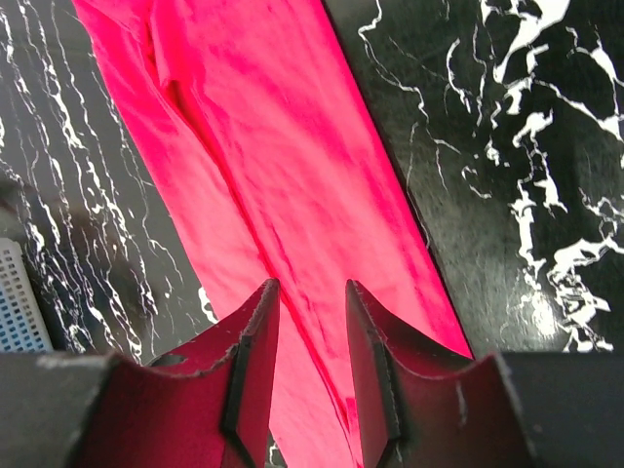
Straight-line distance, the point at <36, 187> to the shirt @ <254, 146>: 0.37 metres.
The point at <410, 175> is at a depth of 0.25 metres.
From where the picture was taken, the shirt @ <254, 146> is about 0.30 metres away.
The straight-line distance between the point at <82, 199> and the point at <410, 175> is 0.39 metres.
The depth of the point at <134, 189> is 0.39 metres.
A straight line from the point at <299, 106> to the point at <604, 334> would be 0.24 metres long.
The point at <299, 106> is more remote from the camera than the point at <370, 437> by 0.18 metres.
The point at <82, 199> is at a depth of 0.44 metres.
